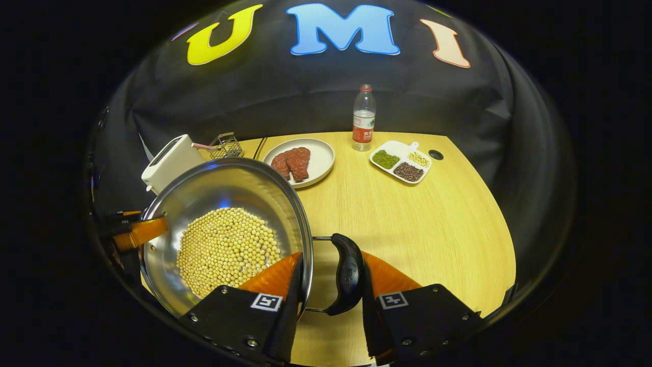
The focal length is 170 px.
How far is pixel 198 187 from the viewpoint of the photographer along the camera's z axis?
203mm

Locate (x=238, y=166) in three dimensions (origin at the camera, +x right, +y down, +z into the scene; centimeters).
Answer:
(-12.2, -3.2, 20.1)

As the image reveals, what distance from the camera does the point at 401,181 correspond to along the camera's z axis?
392 millimetres

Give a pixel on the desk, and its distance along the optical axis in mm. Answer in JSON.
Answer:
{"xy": [418, 213], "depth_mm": 319}

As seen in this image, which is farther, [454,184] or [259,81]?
[259,81]

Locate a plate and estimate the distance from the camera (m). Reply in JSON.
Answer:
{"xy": [318, 158], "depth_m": 0.476}

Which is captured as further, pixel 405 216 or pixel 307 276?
pixel 405 216

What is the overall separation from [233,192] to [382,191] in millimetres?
318

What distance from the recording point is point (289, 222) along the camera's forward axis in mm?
182

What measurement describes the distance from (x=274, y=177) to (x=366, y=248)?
224mm

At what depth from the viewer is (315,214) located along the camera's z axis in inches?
13.92

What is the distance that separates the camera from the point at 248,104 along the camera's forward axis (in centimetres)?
47.8

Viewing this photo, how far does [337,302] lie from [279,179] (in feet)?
0.489

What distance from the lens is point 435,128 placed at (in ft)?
1.709

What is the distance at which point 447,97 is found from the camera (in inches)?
15.55

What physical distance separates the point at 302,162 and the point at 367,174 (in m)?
0.179

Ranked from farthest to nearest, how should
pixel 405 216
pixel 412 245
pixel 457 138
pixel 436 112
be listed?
pixel 457 138
pixel 436 112
pixel 405 216
pixel 412 245

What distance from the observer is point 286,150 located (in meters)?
0.504

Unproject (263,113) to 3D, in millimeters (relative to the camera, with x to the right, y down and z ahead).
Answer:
(-237, -310, 519)
